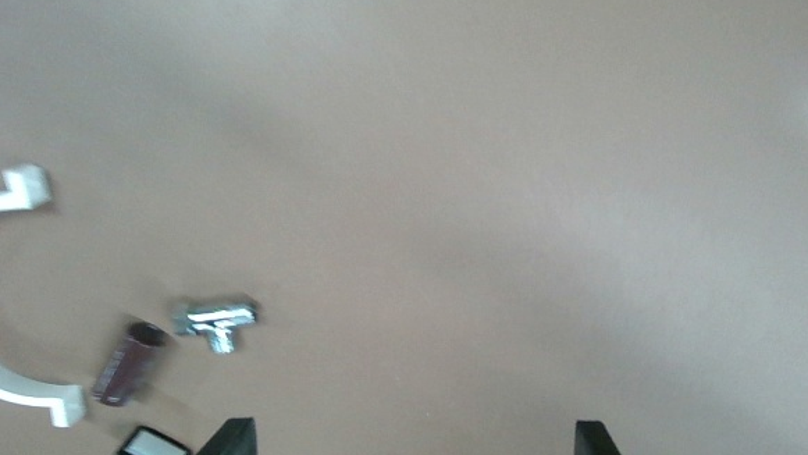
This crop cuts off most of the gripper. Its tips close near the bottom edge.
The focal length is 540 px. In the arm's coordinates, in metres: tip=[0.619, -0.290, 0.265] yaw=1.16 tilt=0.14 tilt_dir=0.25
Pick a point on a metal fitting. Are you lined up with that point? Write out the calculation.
Metal fitting: pixel (214, 320)
Spot straight below the gripper: (406, 258)
Gap right in the image ≈ -0.148 m
Gap up in the image ≈ -0.039 m
Image right, in the arm's axes = (cos(yaw), sin(yaw)) = (cos(1.16), sin(1.16)) = (0.399, 0.917)
Image up, in the arm's axes = (-sin(yaw), cos(yaw)) = (-0.917, 0.399)
Move = gap right × image right + gap up × image up = -0.148 × (0.399, 0.917) + (-0.039) × (-0.917, 0.399) = (-0.023, -0.151) m
Target = tip + move = (0.619, -0.290) + (-0.023, -0.151) = (0.596, -0.441) m
Distance to move = √((-0.023)² + (-0.151)²) = 0.153 m
Lined up (within 0.02 m)? 0.153 ≥ 0.02, so no
